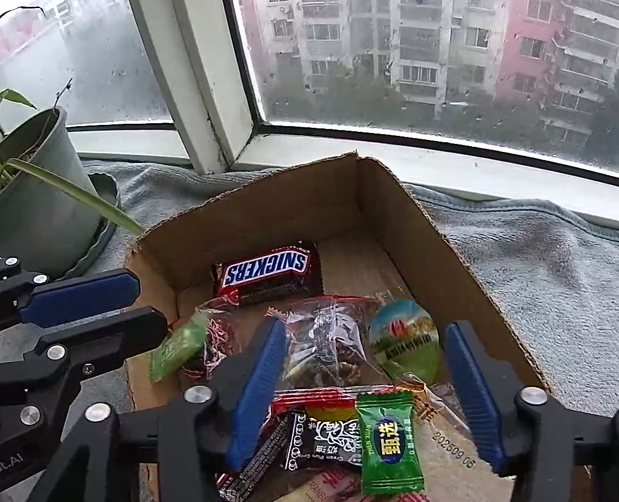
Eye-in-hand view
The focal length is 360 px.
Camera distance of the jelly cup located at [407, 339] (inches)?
6.8 inches
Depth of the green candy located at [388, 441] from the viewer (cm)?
12.9 centimeters
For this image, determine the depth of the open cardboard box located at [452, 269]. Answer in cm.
16.9 centimeters
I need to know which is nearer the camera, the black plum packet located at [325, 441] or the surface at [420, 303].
The black plum packet located at [325, 441]
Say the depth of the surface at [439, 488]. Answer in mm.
113 millimeters
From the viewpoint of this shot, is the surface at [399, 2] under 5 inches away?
No
